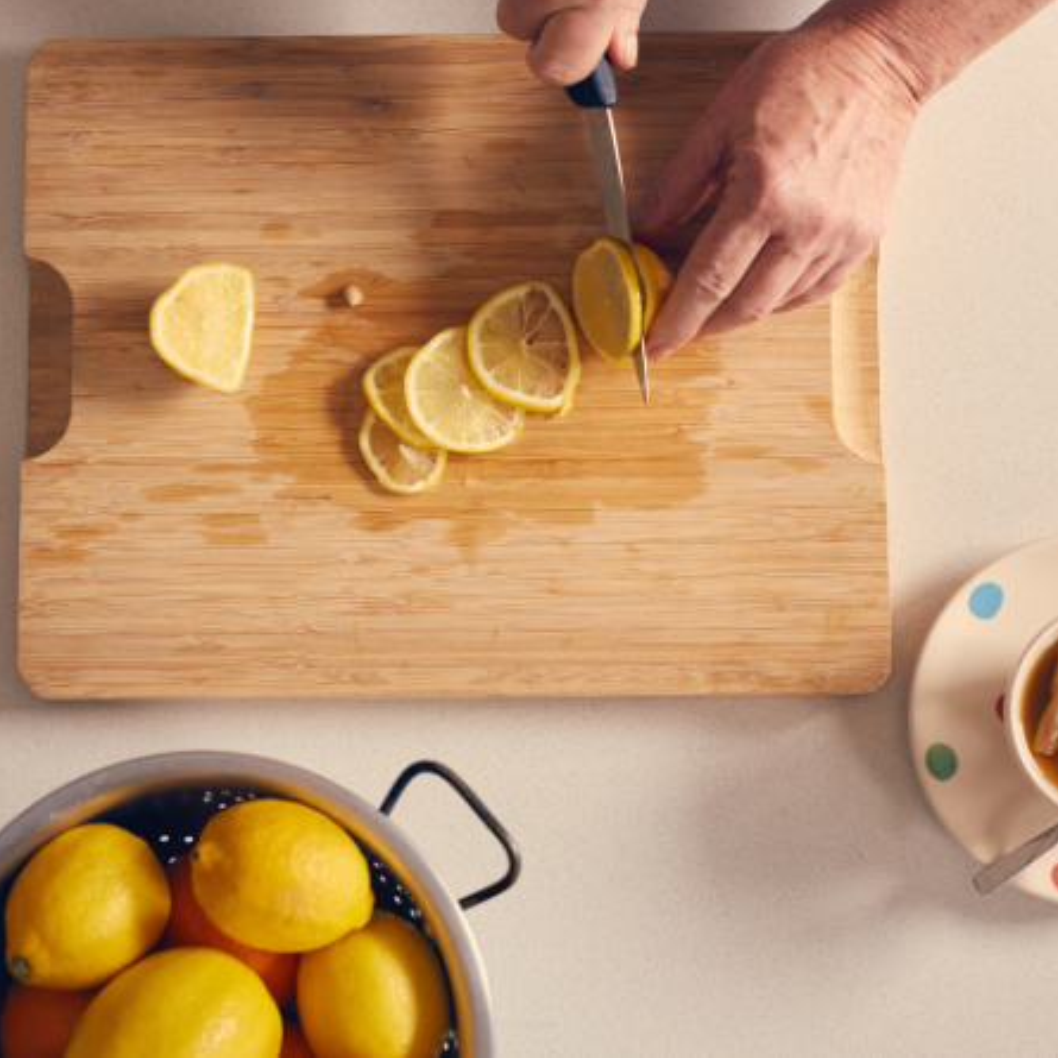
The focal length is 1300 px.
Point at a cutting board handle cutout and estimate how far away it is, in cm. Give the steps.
Pixel: (857, 360)
Edges: (861, 457), (868, 253)
Apparent size = sqrt((868 - 861)^2 + (457 - 253)^2) = 204 px
Physical size: about 8.8 cm
Distance = focal length * physical size / apparent size = 1300 * 8.8 / 204 = 56.1 cm
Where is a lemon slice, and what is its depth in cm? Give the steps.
Pixel: (524, 348)
Edges: (509, 288), (543, 410)
Apparent size = sqrt((543 - 509)^2 + (410 - 288)^2) = 127 px
Physical size: about 5.2 cm
Distance = focal length * physical size / apparent size = 1300 * 5.2 / 127 = 53.2 cm
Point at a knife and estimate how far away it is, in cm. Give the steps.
Pixel: (612, 186)
Edges: (593, 67), (650, 400)
Apparent size = sqrt((650 - 593)^2 + (400 - 67)^2) = 338 px
Physical size: about 13.4 cm
Distance = focal length * physical size / apparent size = 1300 * 13.4 / 338 = 51.5 cm
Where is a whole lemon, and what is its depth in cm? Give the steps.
Pixel: (281, 876)
Edges: (196, 847), (372, 907)
Apparent size = sqrt((372 - 196)^2 + (907 - 847)^2) = 186 px
Physical size: about 6.1 cm
Distance = focal length * physical size / apparent size = 1300 * 6.1 / 186 = 42.6 cm
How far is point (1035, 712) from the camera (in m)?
0.522
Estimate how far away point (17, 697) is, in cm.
57.4
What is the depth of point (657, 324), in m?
0.524
